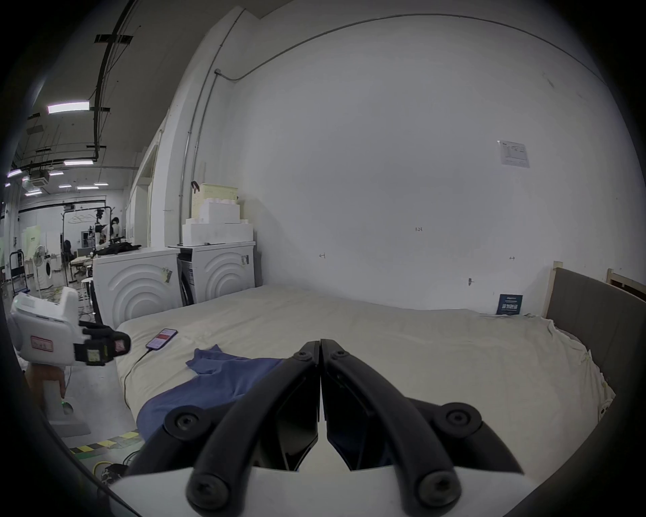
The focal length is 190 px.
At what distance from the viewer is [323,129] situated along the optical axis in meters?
1.227

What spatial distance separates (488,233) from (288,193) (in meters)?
1.412

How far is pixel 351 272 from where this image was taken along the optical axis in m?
1.256

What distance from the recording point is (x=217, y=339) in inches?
24.87

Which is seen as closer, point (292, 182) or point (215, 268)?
point (215, 268)

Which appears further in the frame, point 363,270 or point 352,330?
point 363,270

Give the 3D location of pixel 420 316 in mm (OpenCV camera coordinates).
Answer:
(506, 299, 891)

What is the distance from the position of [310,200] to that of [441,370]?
1274 millimetres

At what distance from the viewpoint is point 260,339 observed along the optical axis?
67.6 cm

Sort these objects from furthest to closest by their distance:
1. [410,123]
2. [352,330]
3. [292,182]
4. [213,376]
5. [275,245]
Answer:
[275,245], [292,182], [410,123], [352,330], [213,376]

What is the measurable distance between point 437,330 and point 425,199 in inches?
28.40

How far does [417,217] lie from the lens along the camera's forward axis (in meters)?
1.015

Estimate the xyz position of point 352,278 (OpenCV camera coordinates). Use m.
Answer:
(0.191, 0.130, 1.256)

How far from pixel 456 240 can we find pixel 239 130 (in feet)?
7.482

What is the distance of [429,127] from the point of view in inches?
34.69

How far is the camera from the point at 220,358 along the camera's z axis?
0.501 meters

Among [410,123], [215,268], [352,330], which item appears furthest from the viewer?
[215,268]

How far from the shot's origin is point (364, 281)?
3.986 feet

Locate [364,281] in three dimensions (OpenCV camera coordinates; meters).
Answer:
(0.265, 0.144, 1.214)

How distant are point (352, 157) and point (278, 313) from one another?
107.3 centimetres

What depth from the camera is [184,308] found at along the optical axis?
85.8 centimetres

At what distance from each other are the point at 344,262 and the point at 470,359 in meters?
0.940

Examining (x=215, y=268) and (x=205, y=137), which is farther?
(x=205, y=137)
